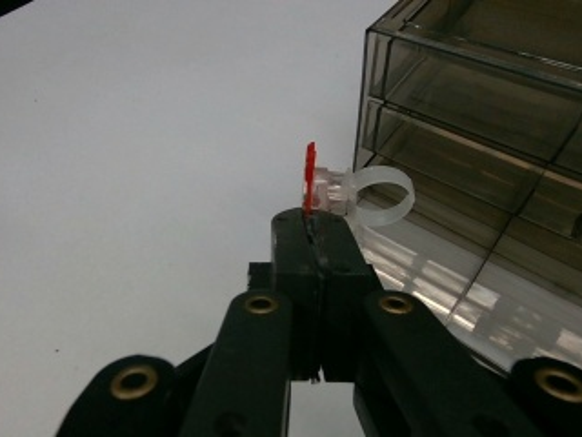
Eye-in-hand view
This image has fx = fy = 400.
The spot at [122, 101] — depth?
0.307 m.
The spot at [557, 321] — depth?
0.189 m.
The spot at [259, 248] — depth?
0.222 m.
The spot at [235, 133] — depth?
0.277 m.
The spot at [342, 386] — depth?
0.178 m.
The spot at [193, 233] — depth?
0.230 m.
